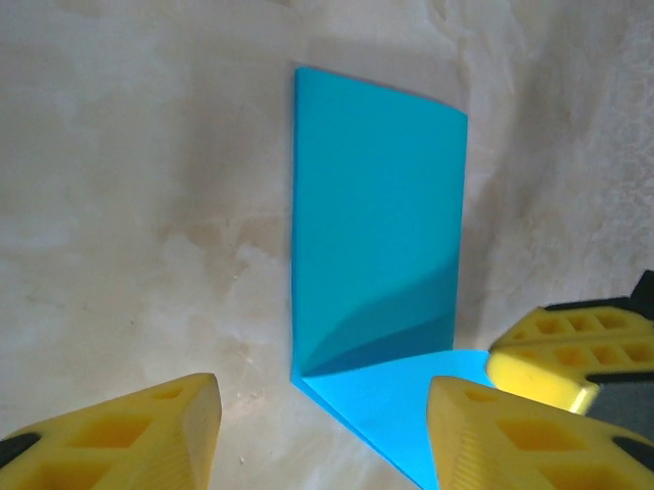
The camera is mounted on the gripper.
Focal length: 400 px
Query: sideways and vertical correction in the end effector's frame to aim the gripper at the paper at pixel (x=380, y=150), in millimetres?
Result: Right 22 mm; up 38 mm
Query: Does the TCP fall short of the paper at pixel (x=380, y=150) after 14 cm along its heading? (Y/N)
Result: N
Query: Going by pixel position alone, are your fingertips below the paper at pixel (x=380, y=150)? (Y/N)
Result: Y
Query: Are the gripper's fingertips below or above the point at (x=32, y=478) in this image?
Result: Above
